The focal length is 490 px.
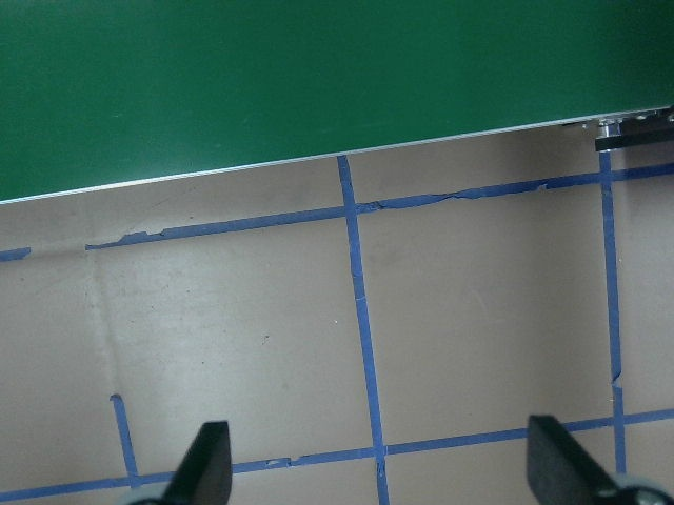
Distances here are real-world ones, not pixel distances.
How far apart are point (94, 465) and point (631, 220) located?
569 mm

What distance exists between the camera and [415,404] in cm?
47.8

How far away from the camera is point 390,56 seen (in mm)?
365

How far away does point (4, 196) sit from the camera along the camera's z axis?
375 millimetres

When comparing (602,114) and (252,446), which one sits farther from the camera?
(252,446)

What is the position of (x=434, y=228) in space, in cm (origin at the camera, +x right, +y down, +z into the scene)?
(8.8, -2.2, 45.5)

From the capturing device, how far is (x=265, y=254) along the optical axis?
0.457m

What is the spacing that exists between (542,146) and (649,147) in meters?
0.098

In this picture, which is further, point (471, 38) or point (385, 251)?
point (385, 251)

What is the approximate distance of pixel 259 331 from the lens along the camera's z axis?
0.467 metres

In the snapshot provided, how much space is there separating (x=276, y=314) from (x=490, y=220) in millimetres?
219

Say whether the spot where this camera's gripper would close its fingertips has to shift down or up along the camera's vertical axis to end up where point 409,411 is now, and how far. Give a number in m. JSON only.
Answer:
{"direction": "down", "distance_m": 0.098}

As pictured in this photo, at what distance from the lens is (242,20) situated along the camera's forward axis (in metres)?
0.361

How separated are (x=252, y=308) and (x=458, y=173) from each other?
230 mm

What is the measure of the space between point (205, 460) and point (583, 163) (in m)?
0.437

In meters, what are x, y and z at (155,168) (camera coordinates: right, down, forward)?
(-0.140, -0.064, 0.372)

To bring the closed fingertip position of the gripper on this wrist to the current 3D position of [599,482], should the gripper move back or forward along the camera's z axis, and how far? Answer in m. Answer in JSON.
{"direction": "back", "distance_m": 0.050}

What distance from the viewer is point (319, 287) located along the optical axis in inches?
18.19

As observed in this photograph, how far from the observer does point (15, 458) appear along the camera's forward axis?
0.481 metres

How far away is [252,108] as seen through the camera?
1.208 ft

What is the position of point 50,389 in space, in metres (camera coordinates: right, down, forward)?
(-0.280, 0.133, 0.473)

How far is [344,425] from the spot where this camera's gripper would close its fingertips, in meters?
0.339

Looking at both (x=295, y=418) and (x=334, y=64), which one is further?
(x=295, y=418)

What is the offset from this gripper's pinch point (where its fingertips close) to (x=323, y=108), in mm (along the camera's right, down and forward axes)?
(-23, -166, 208)

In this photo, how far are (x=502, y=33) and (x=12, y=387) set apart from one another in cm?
54.0
